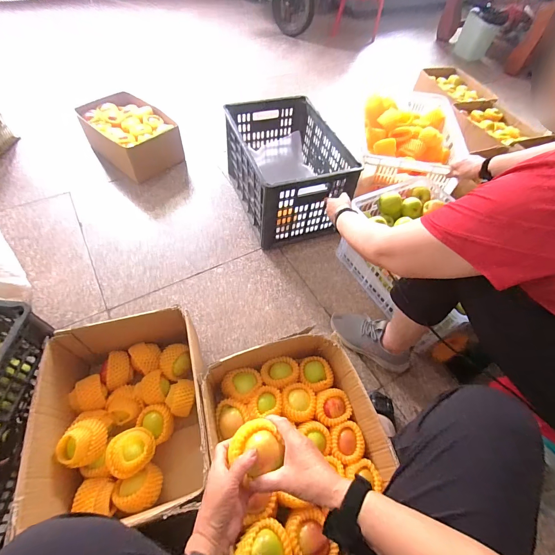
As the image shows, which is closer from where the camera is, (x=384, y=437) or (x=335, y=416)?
(x=384, y=437)

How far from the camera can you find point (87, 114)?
127.0 centimetres

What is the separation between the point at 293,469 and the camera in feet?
1.298

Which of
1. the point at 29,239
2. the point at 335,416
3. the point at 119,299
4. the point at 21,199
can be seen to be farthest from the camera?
the point at 21,199

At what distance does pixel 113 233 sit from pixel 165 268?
27.0 cm

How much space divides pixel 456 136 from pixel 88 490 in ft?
5.197

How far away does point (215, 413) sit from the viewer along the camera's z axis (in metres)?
0.681

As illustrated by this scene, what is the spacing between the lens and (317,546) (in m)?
0.505

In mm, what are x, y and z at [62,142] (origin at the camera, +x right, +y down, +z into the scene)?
(-1045, -658, 1465)

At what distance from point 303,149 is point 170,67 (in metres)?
1.203

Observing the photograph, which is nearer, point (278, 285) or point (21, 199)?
point (278, 285)

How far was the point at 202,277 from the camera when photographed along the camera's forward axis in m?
1.029

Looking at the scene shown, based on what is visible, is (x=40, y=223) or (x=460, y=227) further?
(x=40, y=223)

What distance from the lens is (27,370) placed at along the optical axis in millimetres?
644

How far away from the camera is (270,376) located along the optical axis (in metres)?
0.737

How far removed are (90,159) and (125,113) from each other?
0.965ft

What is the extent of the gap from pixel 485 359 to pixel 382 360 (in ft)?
0.894

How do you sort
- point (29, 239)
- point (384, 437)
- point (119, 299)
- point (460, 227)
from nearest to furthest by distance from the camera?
point (460, 227) < point (384, 437) < point (119, 299) < point (29, 239)

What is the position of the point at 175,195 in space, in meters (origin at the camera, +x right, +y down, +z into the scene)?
(-0.427, -0.344, 1.256)

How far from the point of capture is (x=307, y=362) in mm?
744

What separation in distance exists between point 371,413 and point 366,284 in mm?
493

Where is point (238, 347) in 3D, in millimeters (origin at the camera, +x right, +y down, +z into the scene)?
(-115, 209, 900)

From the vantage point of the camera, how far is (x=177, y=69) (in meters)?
1.836
